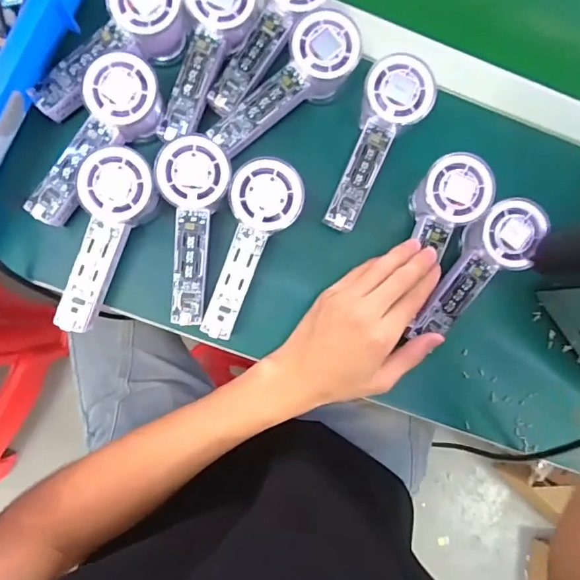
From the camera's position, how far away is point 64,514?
0.358 m

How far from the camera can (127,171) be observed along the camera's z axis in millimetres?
370

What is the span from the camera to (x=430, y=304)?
41.3 cm

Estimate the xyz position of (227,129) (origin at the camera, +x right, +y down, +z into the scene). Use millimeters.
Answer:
(-53, -136, 408)

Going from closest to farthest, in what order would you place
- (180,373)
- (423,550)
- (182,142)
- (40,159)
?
1. (182,142)
2. (40,159)
3. (180,373)
4. (423,550)

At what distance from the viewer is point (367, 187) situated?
41.2 cm

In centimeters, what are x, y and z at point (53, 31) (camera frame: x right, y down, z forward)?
(-19.3, -21.1, 39.4)

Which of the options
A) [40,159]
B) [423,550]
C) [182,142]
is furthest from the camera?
[423,550]

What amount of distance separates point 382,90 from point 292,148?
9.6 cm

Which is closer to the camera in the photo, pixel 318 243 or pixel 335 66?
pixel 335 66

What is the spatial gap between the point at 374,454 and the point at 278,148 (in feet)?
1.272

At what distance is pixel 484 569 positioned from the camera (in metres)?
1.154

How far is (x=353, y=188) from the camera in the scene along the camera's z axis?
41.2 centimetres

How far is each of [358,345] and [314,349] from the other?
35 millimetres

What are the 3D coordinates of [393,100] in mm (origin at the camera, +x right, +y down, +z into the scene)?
(85, -157, 398)

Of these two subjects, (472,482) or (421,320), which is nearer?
(421,320)

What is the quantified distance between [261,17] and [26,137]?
0.227 meters

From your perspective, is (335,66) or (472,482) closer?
(335,66)

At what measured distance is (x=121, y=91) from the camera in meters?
0.379

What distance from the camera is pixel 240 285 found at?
0.393m

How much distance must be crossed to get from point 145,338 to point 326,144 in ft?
1.062

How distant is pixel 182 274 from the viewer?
0.391m

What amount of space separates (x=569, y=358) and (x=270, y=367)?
0.285 m
